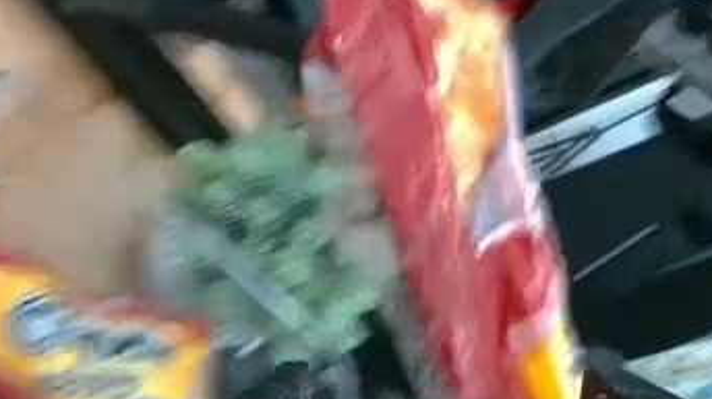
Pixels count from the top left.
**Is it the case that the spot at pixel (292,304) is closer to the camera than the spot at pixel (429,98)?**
no

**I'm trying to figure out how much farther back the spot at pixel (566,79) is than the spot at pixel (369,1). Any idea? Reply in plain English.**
Close to 124 mm.

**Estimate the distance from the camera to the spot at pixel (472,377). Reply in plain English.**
About 112 mm from the camera.

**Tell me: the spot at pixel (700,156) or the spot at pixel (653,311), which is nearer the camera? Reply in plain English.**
The spot at pixel (700,156) is nearer.

